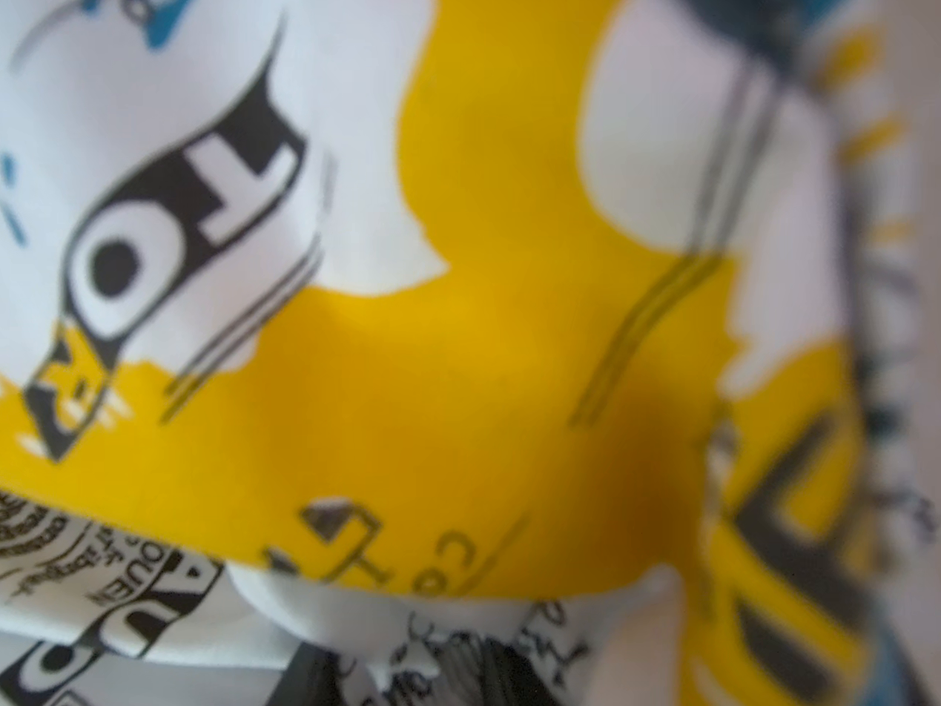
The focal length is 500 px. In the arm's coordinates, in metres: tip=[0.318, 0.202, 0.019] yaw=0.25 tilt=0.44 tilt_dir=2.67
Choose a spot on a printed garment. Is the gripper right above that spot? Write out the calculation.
Printed garment: pixel (39, 265)
Going straight down, the gripper lands at: (402, 653)
Gap right in the picture ≈ -0.044 m
Gap up in the picture ≈ 0.068 m
Picture right, in the arm's axes = (cos(yaw), sin(yaw)) = (cos(0.25), sin(0.25)) = (0.969, 0.247)
Picture up, in the arm's axes = (-sin(yaw), cos(yaw)) = (-0.247, 0.969)
Move = gap right × picture right + gap up × picture up = -0.044 × (0.969, 0.247) + 0.068 × (-0.247, 0.969) = (-0.059, 0.055) m
Target = tip + move = (0.318, 0.202) + (-0.059, 0.055) = (0.259, 0.257) m
Distance to move = √((-0.059)² + 0.055²) = 0.081 m
Lined up (within 0.02 m)? 0.081 ≥ 0.02, so no
